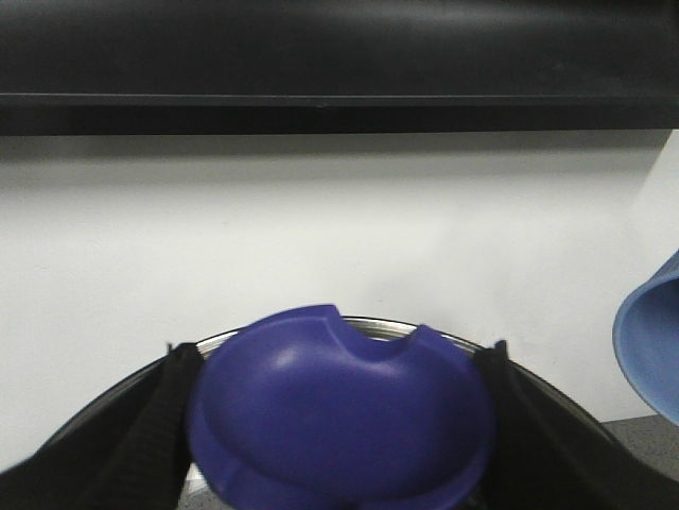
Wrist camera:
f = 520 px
Pixel (321, 18) is at a depth of 0.319 meters.
Pixel (63, 356) is at a depth of 0.392 meters.
Pixel (273, 260) is at a depth of 0.403 meters.
Pixel (450, 172) is at a depth of 0.411 meters.
Pixel (163, 408) is at a depth of 0.085 meters.
Pixel (432, 213) is at a depth of 0.419 meters.
Looking through the camera, pixel (47, 396) is about 0.401 meters away.
